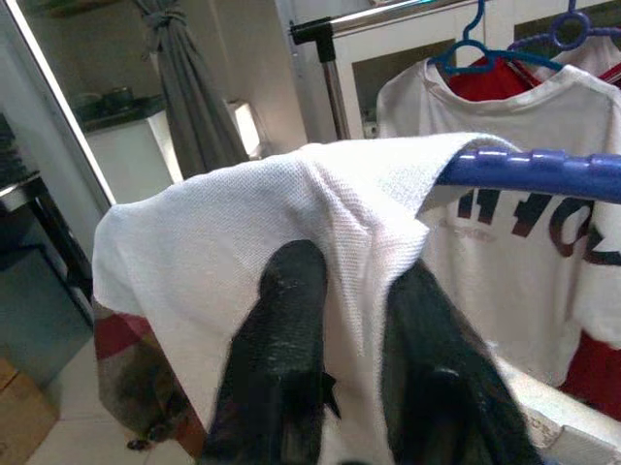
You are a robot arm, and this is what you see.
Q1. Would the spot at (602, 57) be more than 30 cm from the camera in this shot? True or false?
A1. True.

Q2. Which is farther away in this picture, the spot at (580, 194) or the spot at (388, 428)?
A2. The spot at (580, 194) is further away.

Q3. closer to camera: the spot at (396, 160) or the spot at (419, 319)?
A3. It's the spot at (419, 319).

